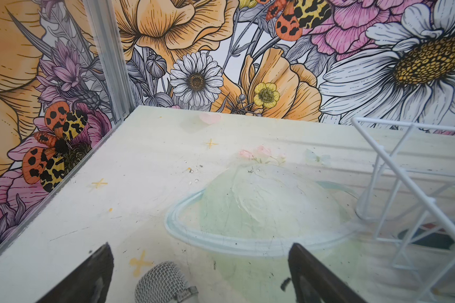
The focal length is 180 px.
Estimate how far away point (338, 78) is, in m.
0.376
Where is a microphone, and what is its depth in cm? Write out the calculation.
Position in the image: (166, 299)
Opposite edges: (135, 289), (197, 289)
Size in pixels = 197 − 135 = 62 px
Actual size ≈ 4.8 cm
Depth = focal length × actual size / size in pixels = 180 × 4.8 / 62 = 13.9 cm
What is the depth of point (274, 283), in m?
0.178
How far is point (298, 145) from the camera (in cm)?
34.8
